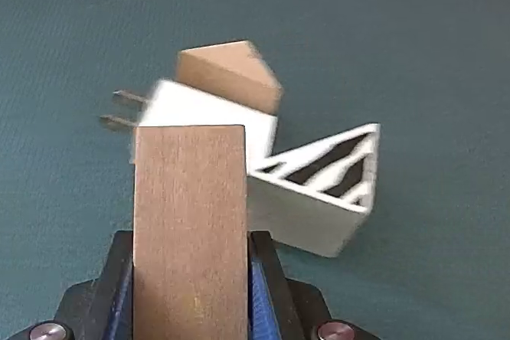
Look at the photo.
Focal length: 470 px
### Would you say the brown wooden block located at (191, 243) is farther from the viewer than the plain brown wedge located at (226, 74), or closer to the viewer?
closer

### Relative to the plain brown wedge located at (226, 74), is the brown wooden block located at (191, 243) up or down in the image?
down

